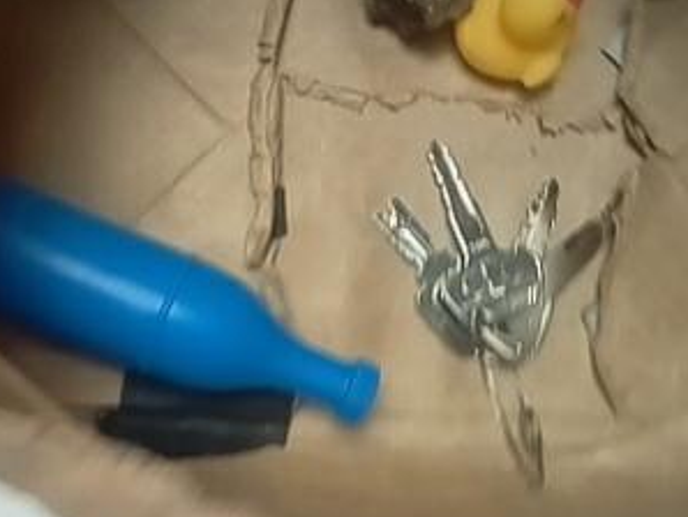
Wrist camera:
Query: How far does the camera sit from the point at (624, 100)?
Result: 22.5 centimeters
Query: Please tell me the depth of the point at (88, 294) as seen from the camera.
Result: 18.8 centimeters
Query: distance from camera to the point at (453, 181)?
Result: 22.4 centimeters
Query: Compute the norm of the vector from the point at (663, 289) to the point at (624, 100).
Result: 5.6 centimeters
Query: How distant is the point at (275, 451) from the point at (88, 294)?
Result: 6.3 centimeters
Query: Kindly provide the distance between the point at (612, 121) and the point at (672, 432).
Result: 9.2 centimeters
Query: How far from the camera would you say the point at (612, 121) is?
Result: 22.6 centimeters
